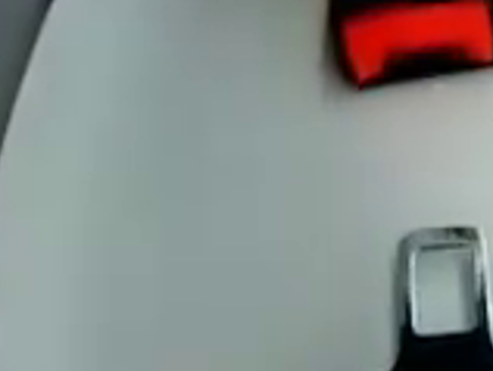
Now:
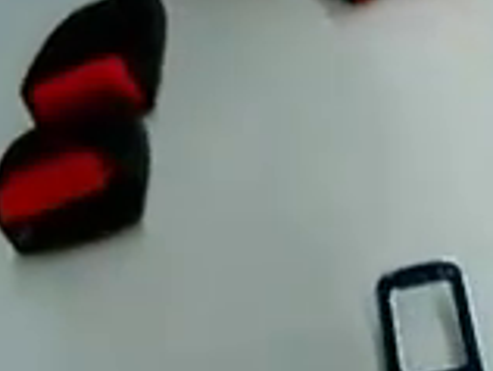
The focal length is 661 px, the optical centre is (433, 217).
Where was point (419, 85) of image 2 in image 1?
out of view
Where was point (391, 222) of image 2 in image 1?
out of view
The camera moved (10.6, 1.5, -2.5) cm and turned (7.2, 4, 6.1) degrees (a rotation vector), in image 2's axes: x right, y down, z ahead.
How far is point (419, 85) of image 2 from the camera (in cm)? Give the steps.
Same point in image 1: out of view, so can't triangulate
Depth: about 21.8 cm
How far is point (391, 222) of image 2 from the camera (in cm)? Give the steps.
Same point in image 1: out of view, so can't triangulate
Depth: about 18.3 cm
